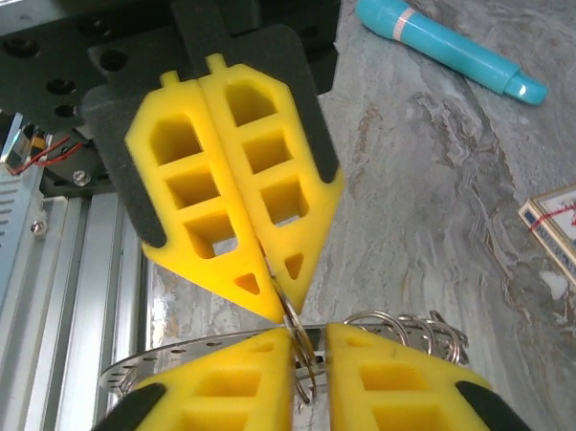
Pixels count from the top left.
Operator: Is the red-and-white card box at (571, 236) closer to the image's right edge than to its left edge?
(A) yes
(B) no
Robot: A
Operator: If you cut the photo in half but wanted to keep the part of the red-and-white card box at (571, 236), which half would you throw away, left or right?
(A) left
(B) right
Robot: A
